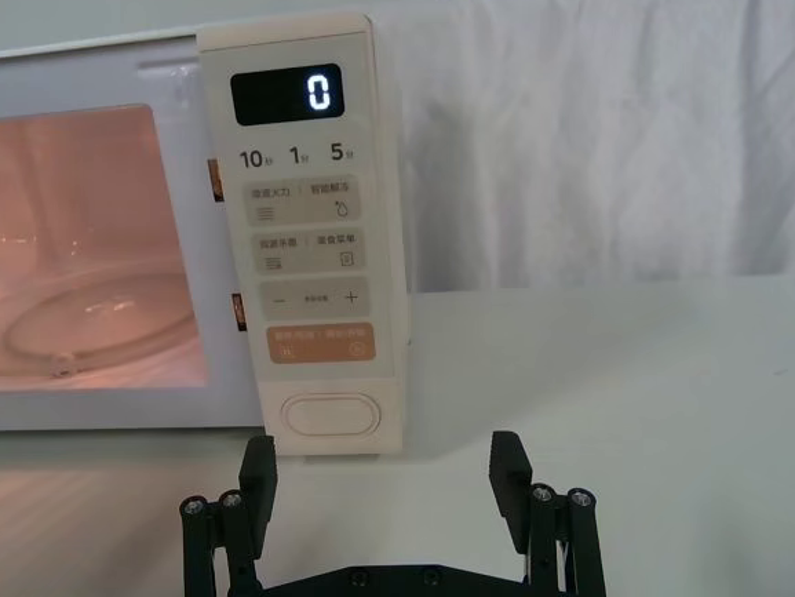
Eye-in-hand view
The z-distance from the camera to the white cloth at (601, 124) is 58.6 cm.
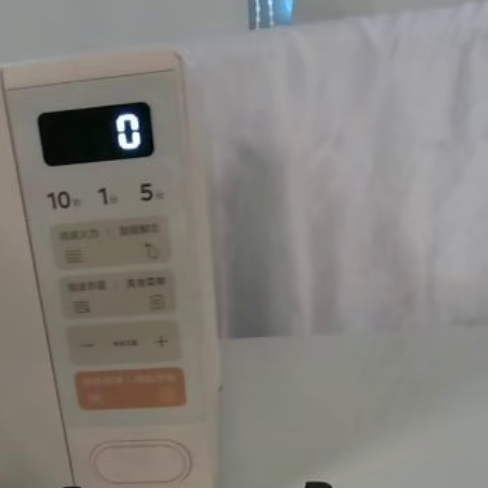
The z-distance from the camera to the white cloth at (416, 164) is 58.6 cm.
